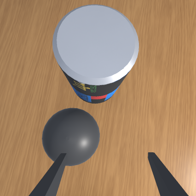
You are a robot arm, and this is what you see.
viewer distance to the spot at (6, 156)	21.9 centimetres
viewer distance to the can at pixel (95, 50)	11.6 centimetres
viewer distance to the ball at pixel (71, 135)	16.1 centimetres
